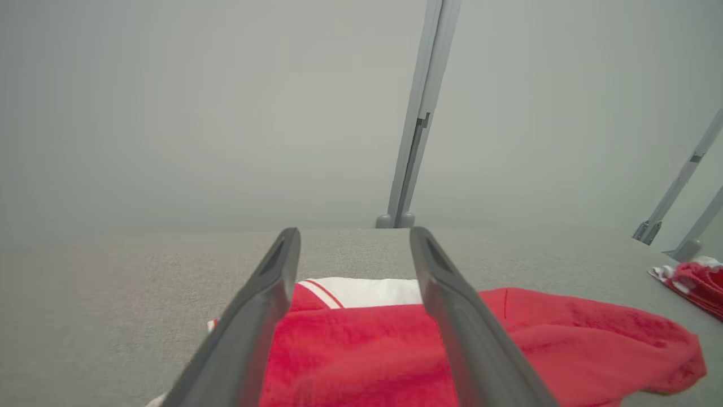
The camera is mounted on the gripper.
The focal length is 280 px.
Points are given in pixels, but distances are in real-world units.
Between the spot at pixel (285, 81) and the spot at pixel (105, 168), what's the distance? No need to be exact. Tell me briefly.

My estimate is 40 cm.

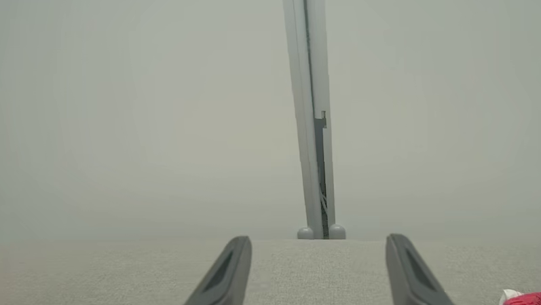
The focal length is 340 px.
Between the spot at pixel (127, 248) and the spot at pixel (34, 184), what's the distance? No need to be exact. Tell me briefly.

My estimate is 54 cm.

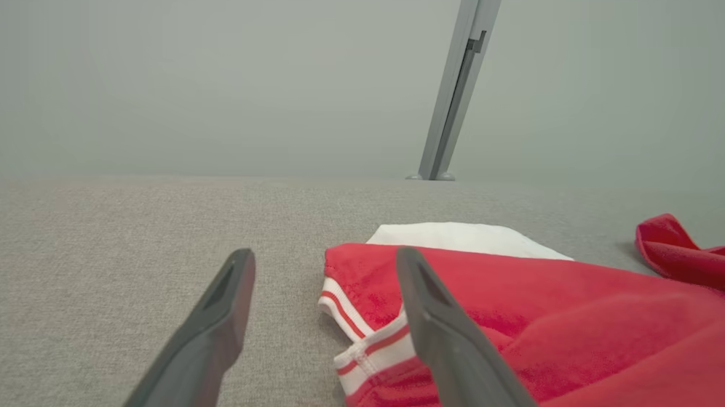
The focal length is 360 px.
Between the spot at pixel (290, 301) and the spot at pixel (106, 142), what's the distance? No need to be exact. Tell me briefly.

My estimate is 57 cm.

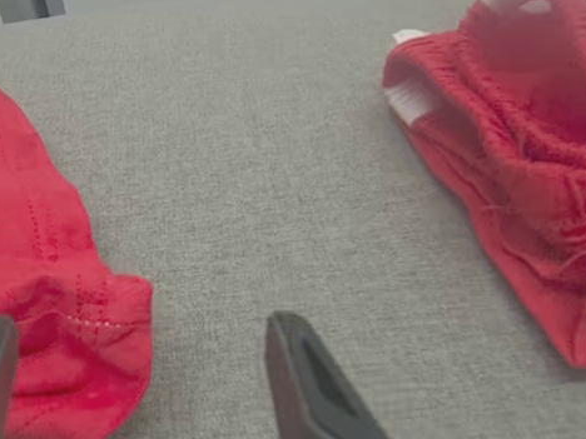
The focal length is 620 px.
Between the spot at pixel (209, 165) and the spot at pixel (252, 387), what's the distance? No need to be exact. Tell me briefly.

My estimate is 9 cm.

